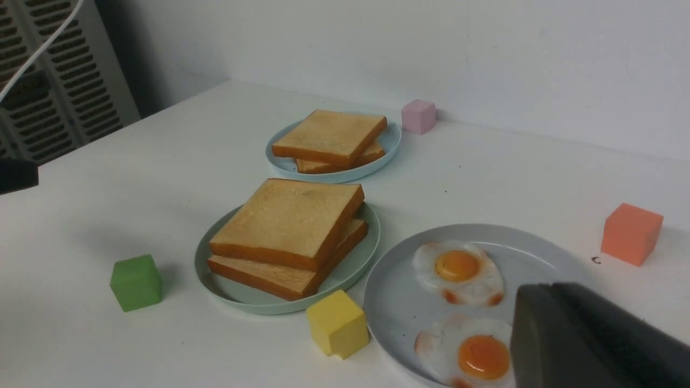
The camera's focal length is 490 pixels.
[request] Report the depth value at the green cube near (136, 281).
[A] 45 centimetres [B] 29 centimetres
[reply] A
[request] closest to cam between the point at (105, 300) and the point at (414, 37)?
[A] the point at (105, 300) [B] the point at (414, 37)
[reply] A
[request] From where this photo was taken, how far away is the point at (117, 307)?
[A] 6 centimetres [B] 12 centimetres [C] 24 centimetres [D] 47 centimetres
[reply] D
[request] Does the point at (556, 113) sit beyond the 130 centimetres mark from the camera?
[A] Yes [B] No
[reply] B
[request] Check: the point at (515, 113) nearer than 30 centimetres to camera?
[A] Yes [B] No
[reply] B
